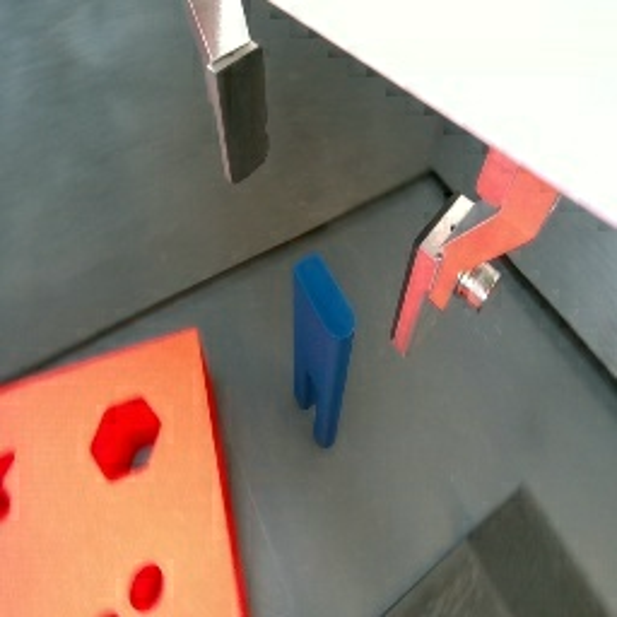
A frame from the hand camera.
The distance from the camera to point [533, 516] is 19.5 cm.
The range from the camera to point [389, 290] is 30.6 cm.
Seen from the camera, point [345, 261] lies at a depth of 31.9 cm.
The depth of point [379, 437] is 25.0 cm.
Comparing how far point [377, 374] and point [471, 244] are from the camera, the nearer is point [471, 244].
